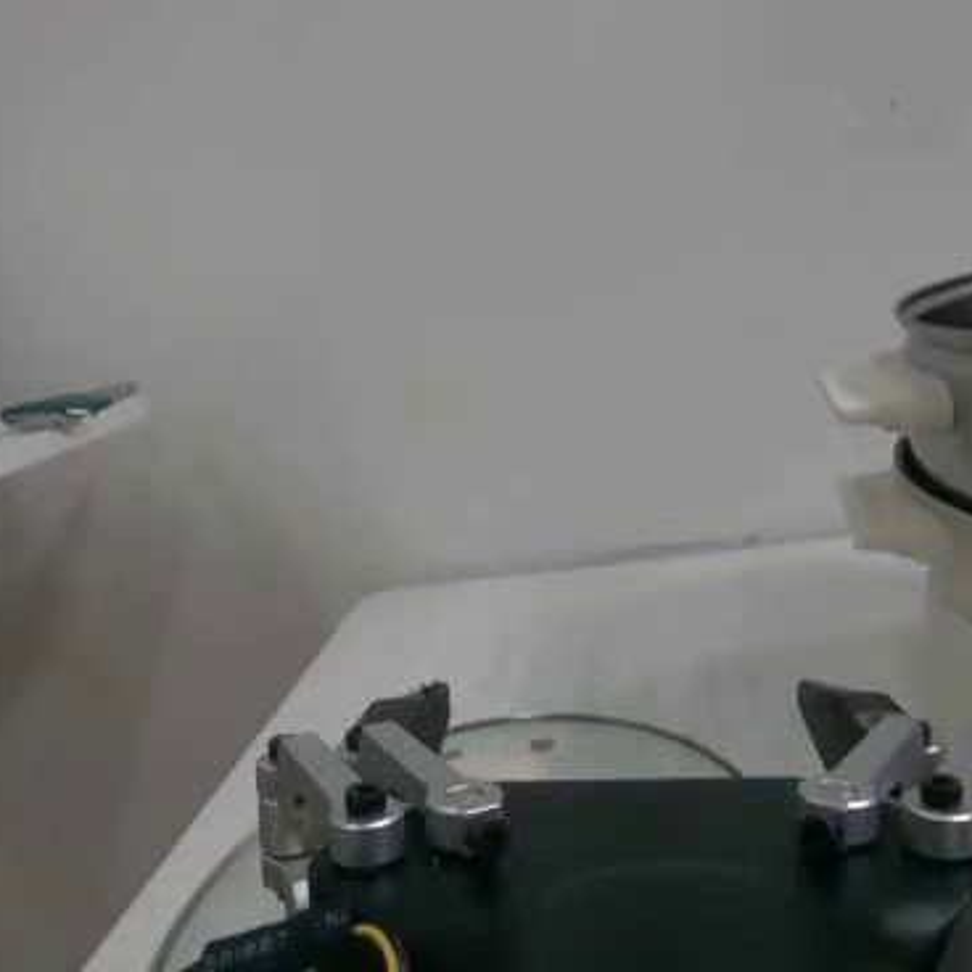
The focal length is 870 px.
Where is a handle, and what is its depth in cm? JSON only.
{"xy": [886, 397], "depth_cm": 36.2}
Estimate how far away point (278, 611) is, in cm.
79.4
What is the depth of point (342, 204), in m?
0.68
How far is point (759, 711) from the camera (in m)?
0.50
